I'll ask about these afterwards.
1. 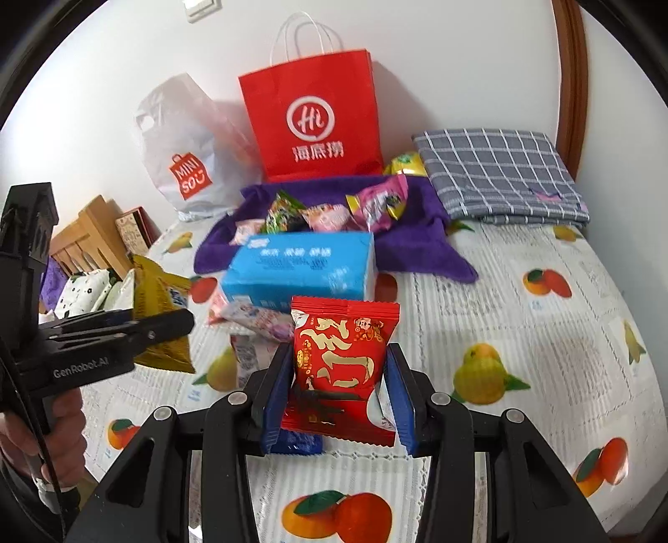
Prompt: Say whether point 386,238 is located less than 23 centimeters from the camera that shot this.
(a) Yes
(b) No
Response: b

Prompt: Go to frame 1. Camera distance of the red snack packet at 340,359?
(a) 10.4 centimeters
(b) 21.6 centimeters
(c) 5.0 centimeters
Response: a

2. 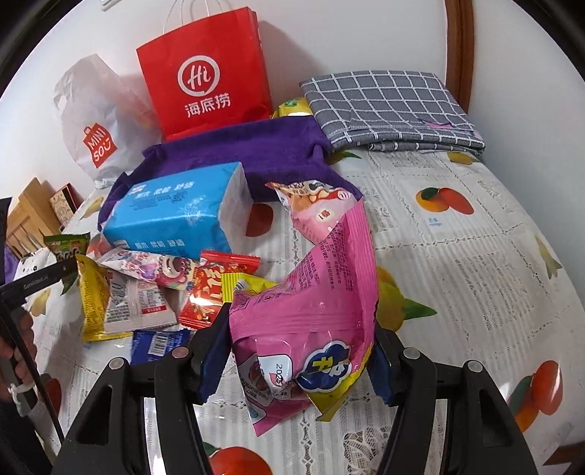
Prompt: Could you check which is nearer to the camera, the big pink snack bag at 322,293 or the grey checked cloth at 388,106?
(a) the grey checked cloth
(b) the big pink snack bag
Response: b

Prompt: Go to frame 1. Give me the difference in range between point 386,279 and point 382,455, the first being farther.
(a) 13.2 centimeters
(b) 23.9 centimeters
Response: a

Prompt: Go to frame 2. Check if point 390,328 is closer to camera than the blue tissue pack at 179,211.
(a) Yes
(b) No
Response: a

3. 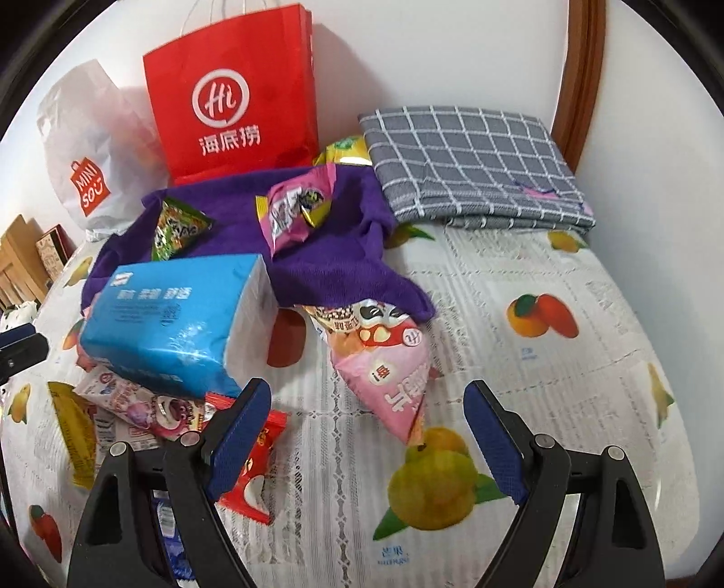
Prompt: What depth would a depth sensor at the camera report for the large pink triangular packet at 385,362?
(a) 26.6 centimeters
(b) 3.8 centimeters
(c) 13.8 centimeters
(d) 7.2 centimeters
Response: c

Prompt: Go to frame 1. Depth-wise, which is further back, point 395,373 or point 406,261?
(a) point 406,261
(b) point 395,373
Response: a

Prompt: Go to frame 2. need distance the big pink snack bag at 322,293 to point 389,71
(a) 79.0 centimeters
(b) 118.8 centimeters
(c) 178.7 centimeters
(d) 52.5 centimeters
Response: d

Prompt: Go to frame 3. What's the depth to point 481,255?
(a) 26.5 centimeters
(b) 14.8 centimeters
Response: a

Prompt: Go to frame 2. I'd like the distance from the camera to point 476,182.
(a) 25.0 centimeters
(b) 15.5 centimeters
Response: a

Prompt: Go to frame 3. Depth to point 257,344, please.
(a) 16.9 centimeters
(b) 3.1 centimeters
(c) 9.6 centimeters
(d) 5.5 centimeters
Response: a

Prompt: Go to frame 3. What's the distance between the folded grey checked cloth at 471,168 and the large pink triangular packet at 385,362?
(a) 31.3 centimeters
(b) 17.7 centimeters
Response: a

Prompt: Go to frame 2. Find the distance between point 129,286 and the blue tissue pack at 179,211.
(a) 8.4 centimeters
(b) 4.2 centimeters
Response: a

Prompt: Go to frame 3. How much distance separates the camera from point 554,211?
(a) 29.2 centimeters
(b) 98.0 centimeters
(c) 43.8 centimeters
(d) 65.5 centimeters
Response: a

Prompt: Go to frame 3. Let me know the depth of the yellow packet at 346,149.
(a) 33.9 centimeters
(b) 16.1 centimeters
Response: a

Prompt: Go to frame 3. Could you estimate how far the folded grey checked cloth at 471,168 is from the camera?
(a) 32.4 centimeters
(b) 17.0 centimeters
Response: a

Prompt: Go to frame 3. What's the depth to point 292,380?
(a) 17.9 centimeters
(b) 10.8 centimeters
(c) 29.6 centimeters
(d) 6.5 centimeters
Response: a

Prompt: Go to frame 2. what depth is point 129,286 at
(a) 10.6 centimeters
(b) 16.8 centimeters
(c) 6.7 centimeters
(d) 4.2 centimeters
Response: b

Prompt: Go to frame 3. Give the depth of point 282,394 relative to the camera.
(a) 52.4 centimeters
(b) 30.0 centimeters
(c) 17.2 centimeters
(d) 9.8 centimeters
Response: c

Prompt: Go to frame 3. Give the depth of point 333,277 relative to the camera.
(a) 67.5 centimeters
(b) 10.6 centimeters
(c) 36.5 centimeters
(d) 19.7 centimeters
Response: d

